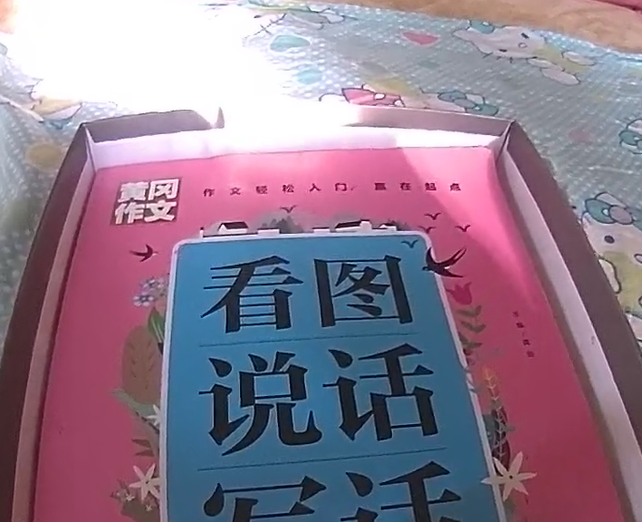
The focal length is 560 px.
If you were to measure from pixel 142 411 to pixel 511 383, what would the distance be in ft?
0.444

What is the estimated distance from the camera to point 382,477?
0.560 feet

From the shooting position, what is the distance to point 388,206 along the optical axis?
0.860ft

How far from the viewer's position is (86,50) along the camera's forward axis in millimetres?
392

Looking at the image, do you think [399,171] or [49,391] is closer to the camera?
[49,391]

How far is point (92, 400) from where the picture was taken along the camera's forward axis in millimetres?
185

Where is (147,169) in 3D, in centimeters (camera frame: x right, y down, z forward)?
(-8.7, -4.9, 27.0)

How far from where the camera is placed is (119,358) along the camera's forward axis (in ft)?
0.647

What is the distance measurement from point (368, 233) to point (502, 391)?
9.3 cm

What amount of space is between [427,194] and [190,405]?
0.152 m

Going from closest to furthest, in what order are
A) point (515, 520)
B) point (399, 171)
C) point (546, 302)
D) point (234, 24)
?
point (515, 520) < point (546, 302) < point (399, 171) < point (234, 24)

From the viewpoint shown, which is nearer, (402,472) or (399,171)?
(402,472)

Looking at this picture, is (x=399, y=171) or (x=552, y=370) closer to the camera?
(x=552, y=370)

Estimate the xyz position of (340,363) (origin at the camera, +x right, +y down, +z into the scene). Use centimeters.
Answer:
(0.7, 3.7, 20.0)

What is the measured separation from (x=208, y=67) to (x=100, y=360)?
0.238 meters

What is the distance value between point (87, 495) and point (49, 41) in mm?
401

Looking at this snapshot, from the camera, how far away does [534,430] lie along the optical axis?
7.26 inches

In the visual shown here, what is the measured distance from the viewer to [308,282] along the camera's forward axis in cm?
22.8

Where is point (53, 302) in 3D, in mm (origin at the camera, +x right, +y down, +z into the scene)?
(-109, 11, 210)

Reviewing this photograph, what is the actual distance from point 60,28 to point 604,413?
504 mm

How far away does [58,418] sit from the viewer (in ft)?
0.586

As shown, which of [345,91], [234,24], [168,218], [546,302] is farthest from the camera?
[234,24]

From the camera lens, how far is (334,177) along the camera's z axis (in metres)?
0.272
